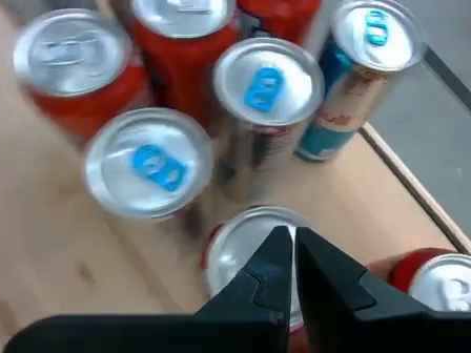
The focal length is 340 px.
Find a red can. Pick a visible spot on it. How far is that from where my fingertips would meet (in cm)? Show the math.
Where the fingertips would meet: at (300, 243), depth ≈ 10.9 cm
Red can: at (78, 67), depth ≈ 17.3 cm
Ahead = object depth − fingertip depth = 17.3 − 10.9 = 6.4 cm
Right of the fingertips ≈ -10.7 cm
Down from the fingertips ≈ -7.9 cm
Distance = √(ahead² + right² + down²) = √(6.4² + (-10.7)² + (-7.9)²) = 14.8 cm
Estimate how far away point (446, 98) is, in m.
1.505
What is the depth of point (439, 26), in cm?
163.3
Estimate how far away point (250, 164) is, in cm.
20.8
